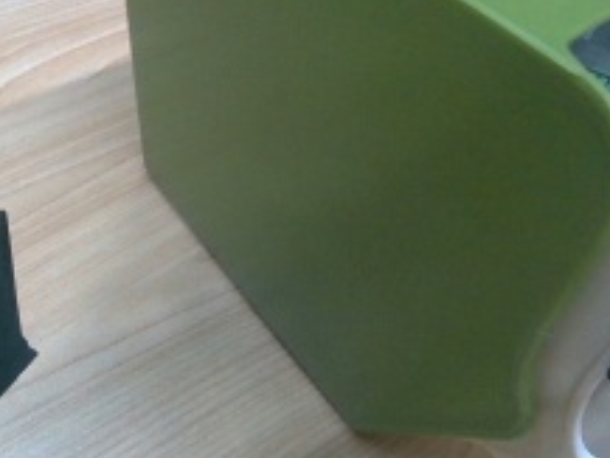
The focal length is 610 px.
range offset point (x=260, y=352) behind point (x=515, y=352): 8.7 centimetres
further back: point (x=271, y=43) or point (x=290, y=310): Point (x=290, y=310)
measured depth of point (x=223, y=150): 15.9 centimetres
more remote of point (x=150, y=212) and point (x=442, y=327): Point (x=150, y=212)
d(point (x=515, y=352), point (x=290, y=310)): 8.0 centimetres
